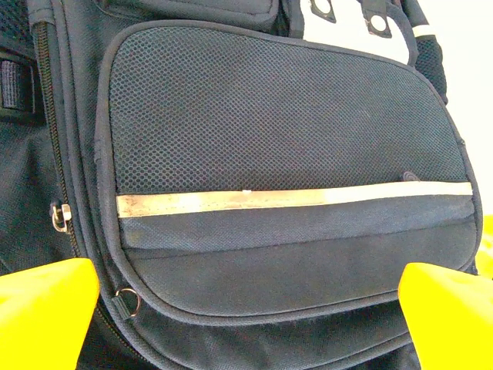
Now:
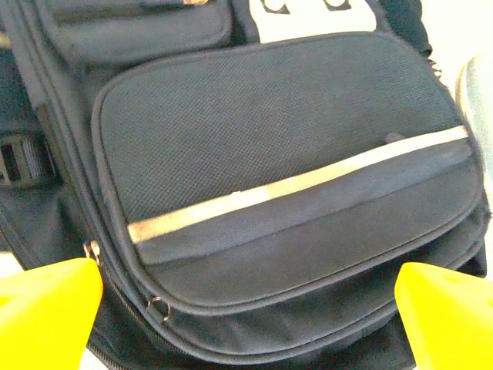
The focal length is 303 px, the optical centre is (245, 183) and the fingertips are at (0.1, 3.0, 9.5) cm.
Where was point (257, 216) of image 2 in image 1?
[263, 222]
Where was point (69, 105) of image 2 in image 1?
[77, 35]
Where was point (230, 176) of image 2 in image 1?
[243, 171]
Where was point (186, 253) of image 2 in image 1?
[178, 244]
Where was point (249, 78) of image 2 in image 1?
[284, 72]
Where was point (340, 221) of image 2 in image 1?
[346, 249]
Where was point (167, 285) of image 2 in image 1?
[148, 277]
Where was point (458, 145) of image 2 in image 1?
[464, 200]
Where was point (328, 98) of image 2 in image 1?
[355, 118]
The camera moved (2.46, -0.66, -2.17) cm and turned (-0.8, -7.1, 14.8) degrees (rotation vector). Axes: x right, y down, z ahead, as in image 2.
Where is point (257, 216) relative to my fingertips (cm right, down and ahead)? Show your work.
In image 1: (263, 222)
Lens distortion: small
Corrected for the turn = (263, 222) rotated by (0.8, 7.1, -14.8) degrees = (310, 208)
Disparity in x = 310 - 257 = 53 px
Pixels from centre = 310 - 245 = 65 px
Depth = (focal length × move right - pixels from centre × move ahead) / disparity = (303 × 2.46 - 65 × (-2.17)) / 53 = (745.38 - (-141.05)) / 53 = 886.43 / 53 = 16.7 cm
Right of the camera = (x - centre x) × depth / focal length = (257 - 245) × 16.7 / 303 = 0.7 cm
Down from the camera = (y - centre y) × depth / focal length = (216 - 183) × 16.7 / 303 = 1.8 cm
Offset = (right, down, depth) - fingertips = (0.7, 1.8, 16.7) - (0.1, 3.0, 9.5) = (0.6, -1.2, 7.2) cm
Between the fingers? no
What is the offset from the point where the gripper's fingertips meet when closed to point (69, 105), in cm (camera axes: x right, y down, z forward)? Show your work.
In image 1: (77, 35)
Lens distortion: small
Corrected for the turn = (77, 35) rotated by (0.8, 7.1, -14.8) degrees = (92, 80)
Disparity in y = 80 - 105 = -25 px
Pixels from centre = 80 - 183 = -103 px
Depth = (focal length × move down - pixels from centre × move ahead) / disparity = (303 × (-0.66) - (-103) × (-2.17)) / (-25) = (-199.98 - 223.51) / (-25) = -423.49 / (-25) = 16.9 cm
Right of the camera = (x - centre x) × depth / focal length = (69 - 245) × 16.9 / 303 = -9.8 cm
Down from the camera = (y - centre y) × depth / focal length = (105 - 183) × 16.9 / 303 = -4.4 cm
Offset = (right, down, depth) - fingertips = (-9.8, -4.4, 16.9) - (0.1, 3.0, 9.5) = (-9.9, -7.4, 7.4) cm
Between the fingers? no
